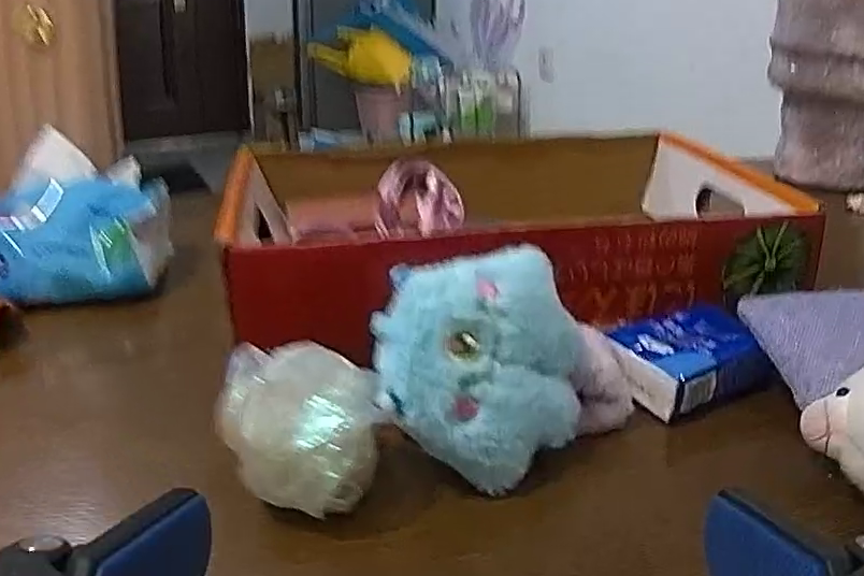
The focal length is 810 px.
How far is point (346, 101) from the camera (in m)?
3.121
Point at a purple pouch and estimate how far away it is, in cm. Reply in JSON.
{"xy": [863, 330], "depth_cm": 35.1}
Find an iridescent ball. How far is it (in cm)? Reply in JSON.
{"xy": [304, 427], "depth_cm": 26.8}
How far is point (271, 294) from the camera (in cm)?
37.1
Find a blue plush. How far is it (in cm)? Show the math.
Position in the image: (476, 362)
Endpoints: (461, 257), (504, 492)
Apparent span = sqrt((504 - 461)**2 + (492 - 257)**2) = 239 px
True span ~ 9.0 cm
Distance from the camera = focal length * true span / apparent span = 810 * 9.0 / 239 = 30.5 cm
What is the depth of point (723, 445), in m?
0.332
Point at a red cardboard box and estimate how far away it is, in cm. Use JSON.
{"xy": [644, 272], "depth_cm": 40.6}
